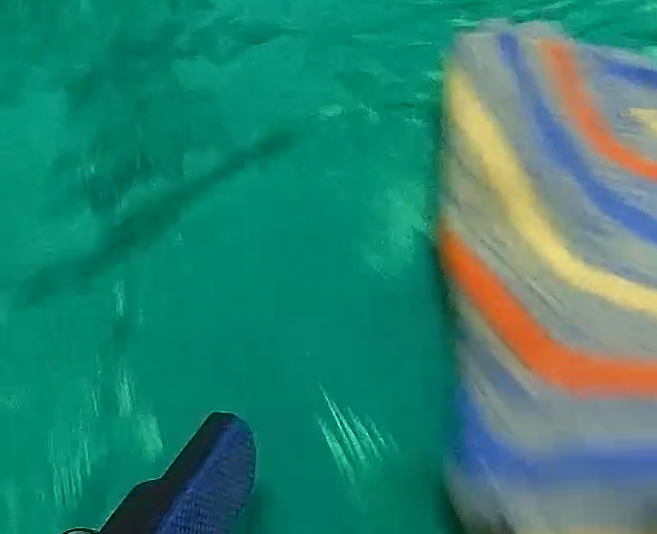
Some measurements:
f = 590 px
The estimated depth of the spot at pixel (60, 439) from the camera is 16.5 centimetres.
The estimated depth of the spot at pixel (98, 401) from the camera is 17.1 centimetres.
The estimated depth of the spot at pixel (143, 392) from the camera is 17.3 centimetres.
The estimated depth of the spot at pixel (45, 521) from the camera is 15.1 centimetres.
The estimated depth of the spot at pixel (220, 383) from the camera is 17.4 centimetres.
